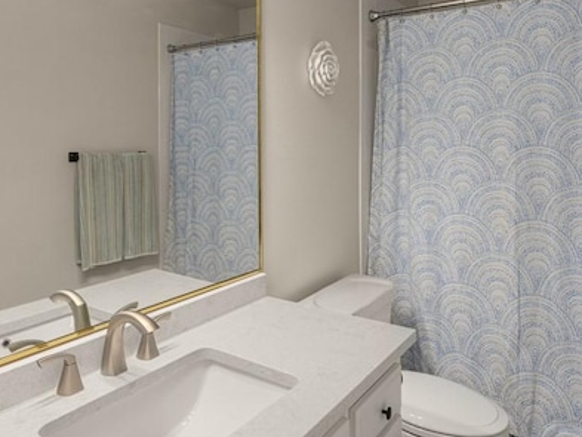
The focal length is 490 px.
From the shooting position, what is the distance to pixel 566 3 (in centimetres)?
188

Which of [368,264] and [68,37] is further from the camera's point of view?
[368,264]

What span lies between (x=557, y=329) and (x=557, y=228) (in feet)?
1.35

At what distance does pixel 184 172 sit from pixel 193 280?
32 centimetres

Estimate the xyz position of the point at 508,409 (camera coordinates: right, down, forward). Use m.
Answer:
(0.94, 0.83, 2.10)

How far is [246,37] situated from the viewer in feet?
5.33

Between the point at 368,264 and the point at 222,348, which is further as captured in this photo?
the point at 368,264

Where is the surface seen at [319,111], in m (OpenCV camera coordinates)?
(0.12, -0.43, 2.02)

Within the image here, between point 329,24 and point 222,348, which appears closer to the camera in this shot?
point 222,348

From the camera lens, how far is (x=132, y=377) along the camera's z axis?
42.9 inches

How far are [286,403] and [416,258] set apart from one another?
1.46m

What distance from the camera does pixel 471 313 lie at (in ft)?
7.09

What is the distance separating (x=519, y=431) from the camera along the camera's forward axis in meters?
2.09

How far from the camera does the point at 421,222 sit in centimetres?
225

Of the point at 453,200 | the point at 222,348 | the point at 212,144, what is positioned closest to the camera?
the point at 222,348

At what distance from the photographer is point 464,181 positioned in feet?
7.05

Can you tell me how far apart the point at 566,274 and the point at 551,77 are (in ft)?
2.58

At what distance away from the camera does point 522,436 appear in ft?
6.81

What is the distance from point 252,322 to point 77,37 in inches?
33.4

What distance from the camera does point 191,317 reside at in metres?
1.39

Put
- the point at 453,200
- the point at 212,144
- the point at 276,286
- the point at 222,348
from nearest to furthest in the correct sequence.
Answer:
the point at 222,348
the point at 212,144
the point at 276,286
the point at 453,200

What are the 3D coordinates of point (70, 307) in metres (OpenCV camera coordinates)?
(-0.50, 0.20, 1.12)

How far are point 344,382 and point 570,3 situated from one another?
5.67 ft
